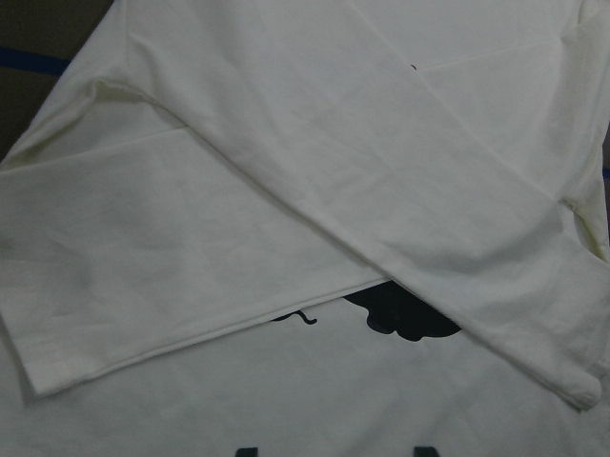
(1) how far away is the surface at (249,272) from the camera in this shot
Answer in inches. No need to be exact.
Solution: 11 inches.
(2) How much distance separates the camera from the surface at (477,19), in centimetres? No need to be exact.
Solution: 36 centimetres.
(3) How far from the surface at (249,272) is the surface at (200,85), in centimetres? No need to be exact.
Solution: 12 centimetres.
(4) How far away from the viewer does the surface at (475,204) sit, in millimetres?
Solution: 342 millimetres.
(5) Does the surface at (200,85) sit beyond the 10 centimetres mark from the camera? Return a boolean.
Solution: True
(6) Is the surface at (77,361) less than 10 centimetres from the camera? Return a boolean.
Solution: False
